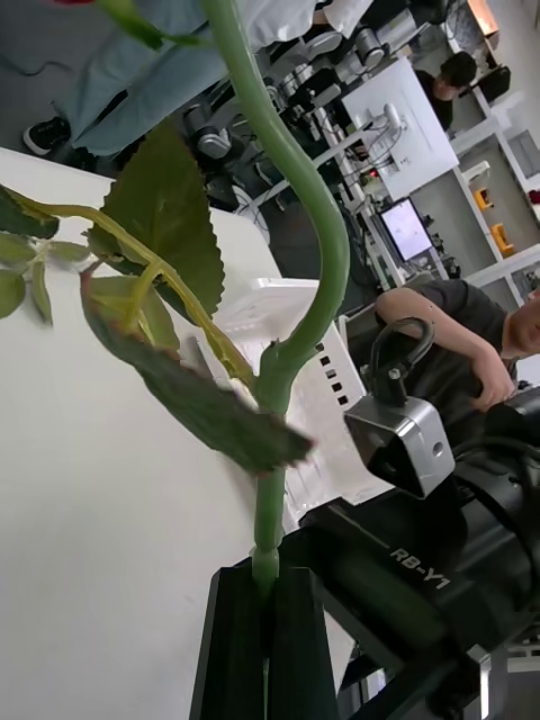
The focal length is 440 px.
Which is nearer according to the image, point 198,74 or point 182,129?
point 198,74

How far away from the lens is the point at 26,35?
1716mm

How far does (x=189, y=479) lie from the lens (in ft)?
1.57

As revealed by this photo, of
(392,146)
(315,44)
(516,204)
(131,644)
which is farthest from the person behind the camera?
(516,204)

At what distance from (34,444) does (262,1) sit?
1463 millimetres

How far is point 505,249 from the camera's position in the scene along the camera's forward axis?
4756 millimetres

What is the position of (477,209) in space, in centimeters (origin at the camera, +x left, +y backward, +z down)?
(-228.7, -477.8, -164.3)

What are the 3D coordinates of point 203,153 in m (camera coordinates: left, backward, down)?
(0.320, -2.174, -1.025)

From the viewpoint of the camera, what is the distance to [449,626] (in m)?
0.16

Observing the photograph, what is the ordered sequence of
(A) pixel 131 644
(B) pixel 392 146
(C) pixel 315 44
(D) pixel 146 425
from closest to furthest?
(A) pixel 131 644
(D) pixel 146 425
(C) pixel 315 44
(B) pixel 392 146

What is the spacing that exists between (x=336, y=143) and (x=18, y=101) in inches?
70.18

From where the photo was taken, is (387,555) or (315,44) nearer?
(387,555)

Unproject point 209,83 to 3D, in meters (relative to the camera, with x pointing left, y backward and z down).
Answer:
(0.199, -1.502, -0.951)

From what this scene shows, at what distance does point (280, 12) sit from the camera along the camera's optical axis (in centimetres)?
130.5

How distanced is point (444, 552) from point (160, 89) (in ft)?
5.54

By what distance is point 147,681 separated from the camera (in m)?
0.35

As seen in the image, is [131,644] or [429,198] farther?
[429,198]

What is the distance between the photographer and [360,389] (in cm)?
76.6

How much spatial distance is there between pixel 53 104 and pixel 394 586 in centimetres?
186.6

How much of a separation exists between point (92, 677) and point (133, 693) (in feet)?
0.13

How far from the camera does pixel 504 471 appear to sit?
9.17 inches

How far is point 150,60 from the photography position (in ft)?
4.62

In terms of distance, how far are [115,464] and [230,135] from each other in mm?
2218
